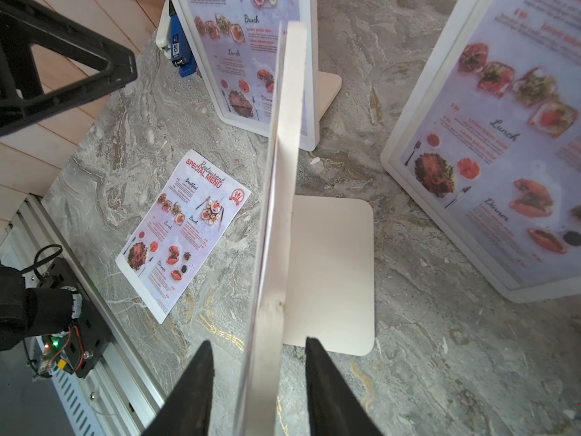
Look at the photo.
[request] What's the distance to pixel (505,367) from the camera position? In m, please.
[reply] roughly 0.228 m
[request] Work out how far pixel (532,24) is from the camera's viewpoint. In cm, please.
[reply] roughly 14.0 cm
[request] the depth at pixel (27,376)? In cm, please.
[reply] roughly 35.5 cm
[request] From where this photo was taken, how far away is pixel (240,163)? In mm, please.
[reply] roughly 353 mm
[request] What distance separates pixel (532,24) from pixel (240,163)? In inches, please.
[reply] roughly 11.5 in
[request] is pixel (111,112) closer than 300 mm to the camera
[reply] no
